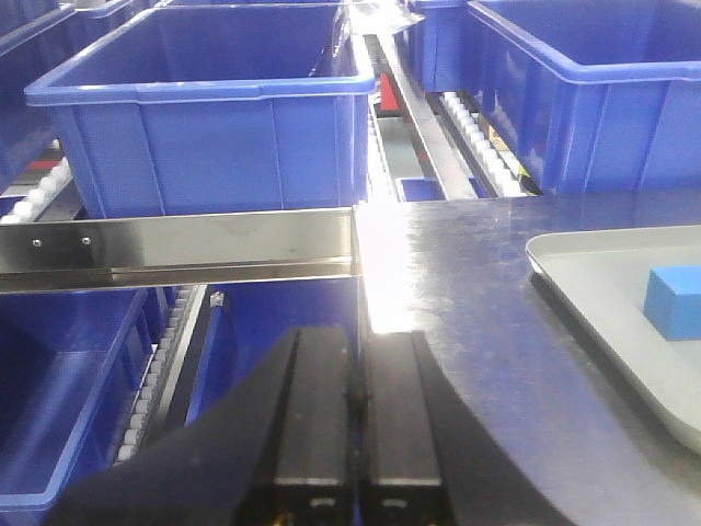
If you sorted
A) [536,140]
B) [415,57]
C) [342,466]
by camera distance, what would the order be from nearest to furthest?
[342,466] → [536,140] → [415,57]

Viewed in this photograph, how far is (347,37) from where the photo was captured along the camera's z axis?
754 mm

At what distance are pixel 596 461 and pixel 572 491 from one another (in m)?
0.03

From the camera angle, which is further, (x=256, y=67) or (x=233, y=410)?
(x=256, y=67)

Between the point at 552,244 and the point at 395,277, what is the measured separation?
139mm

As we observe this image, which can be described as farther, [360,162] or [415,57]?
[415,57]

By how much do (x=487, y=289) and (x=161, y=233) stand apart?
0.39 metres

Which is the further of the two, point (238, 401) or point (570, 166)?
point (570, 166)

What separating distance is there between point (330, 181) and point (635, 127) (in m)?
0.33

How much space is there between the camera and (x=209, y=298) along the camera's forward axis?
1131 mm

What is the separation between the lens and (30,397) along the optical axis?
3.890 ft

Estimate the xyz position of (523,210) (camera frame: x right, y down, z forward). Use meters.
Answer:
(0.195, -0.028, 0.572)

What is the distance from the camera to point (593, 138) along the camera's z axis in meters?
0.59

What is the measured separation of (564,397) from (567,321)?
0.260 ft

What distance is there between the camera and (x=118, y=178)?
0.60m

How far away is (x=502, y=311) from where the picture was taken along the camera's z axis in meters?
0.40

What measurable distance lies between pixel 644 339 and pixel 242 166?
0.41 m

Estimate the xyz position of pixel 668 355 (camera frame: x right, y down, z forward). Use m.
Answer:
(0.206, 0.074, 0.341)

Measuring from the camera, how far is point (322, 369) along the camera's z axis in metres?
0.10

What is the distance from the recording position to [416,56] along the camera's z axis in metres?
1.09

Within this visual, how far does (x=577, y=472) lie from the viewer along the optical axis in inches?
10.83

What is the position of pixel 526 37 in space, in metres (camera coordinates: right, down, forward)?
(0.238, -0.252, 0.691)

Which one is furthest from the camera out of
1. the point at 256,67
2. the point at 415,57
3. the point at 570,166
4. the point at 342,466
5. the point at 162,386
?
the point at 162,386
